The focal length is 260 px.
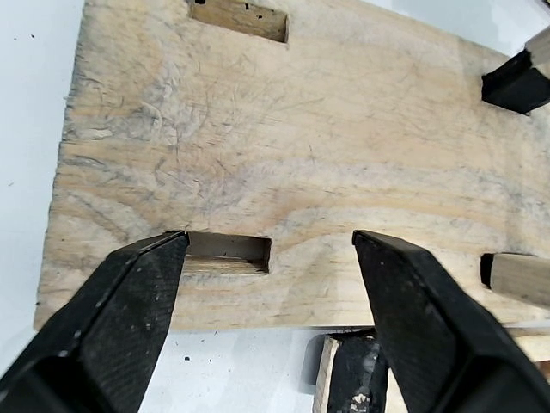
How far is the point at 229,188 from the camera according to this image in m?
0.107

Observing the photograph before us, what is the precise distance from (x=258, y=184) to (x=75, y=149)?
6.6 cm

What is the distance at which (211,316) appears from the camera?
0.335 ft

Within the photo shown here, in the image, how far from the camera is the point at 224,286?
0.105m

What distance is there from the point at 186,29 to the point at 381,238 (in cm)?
10.8

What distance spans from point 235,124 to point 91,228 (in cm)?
6.7

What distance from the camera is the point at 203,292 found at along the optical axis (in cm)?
10.2

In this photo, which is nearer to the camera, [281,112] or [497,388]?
[497,388]

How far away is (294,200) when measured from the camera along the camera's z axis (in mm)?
113

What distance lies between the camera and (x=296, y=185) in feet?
0.376

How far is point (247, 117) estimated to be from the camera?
0.361 feet

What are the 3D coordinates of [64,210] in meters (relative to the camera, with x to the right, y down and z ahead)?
(-0.070, -0.005, 0.089)

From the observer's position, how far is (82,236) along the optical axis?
9.4 centimetres

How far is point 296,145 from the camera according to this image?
0.383ft

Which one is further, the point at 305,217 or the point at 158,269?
the point at 305,217

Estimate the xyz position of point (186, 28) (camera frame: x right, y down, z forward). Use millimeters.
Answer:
(-33, -76, 102)

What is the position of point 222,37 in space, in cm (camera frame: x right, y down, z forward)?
(-1.9, -7.3, 10.3)

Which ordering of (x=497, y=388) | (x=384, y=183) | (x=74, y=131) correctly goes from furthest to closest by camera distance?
1. (x=384, y=183)
2. (x=74, y=131)
3. (x=497, y=388)

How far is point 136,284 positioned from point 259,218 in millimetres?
54

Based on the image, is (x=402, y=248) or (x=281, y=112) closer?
(x=402, y=248)

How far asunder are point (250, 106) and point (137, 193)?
0.194ft

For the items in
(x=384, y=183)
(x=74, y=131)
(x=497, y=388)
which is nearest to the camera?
(x=497, y=388)
